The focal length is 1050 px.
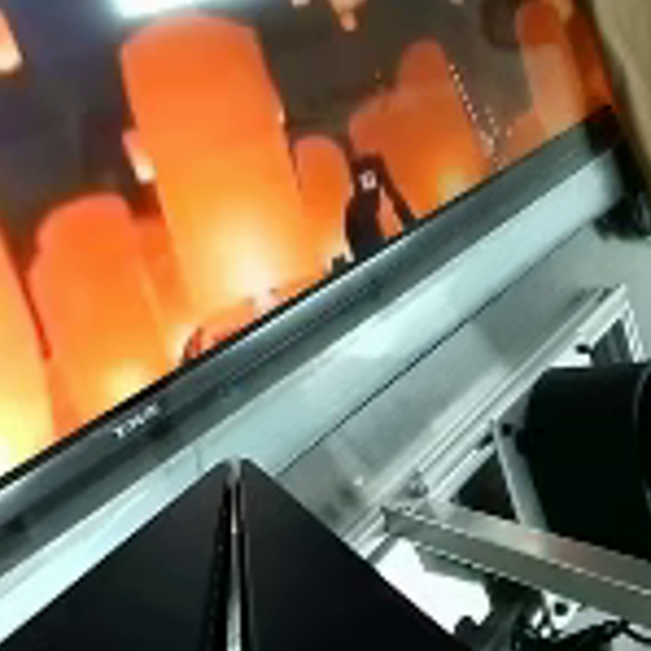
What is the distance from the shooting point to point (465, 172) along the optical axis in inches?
27.97

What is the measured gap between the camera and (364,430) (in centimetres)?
58.2

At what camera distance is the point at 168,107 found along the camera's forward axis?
496 mm

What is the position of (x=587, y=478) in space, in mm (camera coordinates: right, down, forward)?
(160, 94, 660)

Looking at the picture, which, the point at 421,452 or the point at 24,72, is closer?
the point at 24,72

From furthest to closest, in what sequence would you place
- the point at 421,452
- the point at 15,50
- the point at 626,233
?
the point at 626,233
the point at 421,452
the point at 15,50

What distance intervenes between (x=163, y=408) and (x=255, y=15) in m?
0.219

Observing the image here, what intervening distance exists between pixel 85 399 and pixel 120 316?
0.042 meters

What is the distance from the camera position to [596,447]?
651mm

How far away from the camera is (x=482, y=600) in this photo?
0.656 meters

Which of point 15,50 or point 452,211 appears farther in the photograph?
point 452,211

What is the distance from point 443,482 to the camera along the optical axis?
60.8 cm

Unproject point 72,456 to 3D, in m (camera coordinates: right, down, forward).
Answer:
(-0.107, 0.055, 0.435)

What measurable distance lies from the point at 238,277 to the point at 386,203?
14.4 cm

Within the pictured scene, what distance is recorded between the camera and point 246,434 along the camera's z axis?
0.507 m

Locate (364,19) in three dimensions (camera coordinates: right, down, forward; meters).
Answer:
(0.023, -0.182, 0.633)

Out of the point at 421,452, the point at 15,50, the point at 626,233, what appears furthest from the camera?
the point at 626,233

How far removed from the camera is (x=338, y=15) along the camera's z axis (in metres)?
0.612

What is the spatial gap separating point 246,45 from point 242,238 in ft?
0.335

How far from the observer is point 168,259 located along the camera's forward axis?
488 mm

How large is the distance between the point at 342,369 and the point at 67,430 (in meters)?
0.184

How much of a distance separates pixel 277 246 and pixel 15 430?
0.190 meters

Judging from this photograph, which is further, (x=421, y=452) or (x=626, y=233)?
(x=626, y=233)
